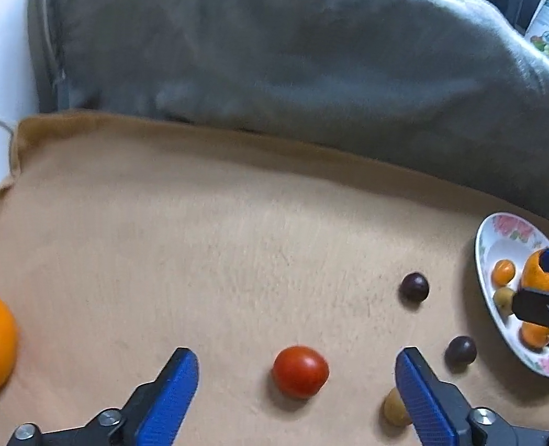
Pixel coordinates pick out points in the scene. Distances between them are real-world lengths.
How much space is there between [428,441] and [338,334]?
5.52 inches

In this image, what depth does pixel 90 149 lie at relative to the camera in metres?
0.271

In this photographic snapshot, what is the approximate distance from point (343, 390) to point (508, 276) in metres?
0.198

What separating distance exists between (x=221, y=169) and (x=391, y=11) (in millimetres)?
195

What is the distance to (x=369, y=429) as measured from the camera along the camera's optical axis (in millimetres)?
169

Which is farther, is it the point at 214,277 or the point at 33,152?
the point at 33,152

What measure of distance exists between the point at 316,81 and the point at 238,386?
8.94 inches

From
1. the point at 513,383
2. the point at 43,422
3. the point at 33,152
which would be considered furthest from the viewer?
the point at 33,152

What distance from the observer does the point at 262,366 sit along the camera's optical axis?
0.189 meters

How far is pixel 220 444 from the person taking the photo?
0.505 ft

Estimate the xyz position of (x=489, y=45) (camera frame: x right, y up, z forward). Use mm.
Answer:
(168, 154, 190)

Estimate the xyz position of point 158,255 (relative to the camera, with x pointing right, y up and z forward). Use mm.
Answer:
(-85, -22, 224)

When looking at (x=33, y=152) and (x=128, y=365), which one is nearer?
(x=128, y=365)

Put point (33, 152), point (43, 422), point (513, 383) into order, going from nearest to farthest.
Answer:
point (43, 422) < point (513, 383) < point (33, 152)

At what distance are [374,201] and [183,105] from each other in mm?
198

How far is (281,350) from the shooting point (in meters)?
0.197

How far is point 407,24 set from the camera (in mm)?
198

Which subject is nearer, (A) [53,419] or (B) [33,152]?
(A) [53,419]

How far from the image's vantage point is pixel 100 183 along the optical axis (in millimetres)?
253

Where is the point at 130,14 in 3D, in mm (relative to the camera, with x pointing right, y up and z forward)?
(-126, 183, 215)

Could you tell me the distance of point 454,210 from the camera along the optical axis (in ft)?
0.988

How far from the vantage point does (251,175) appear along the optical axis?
28.2 centimetres

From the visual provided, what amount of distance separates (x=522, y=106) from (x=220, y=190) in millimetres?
284
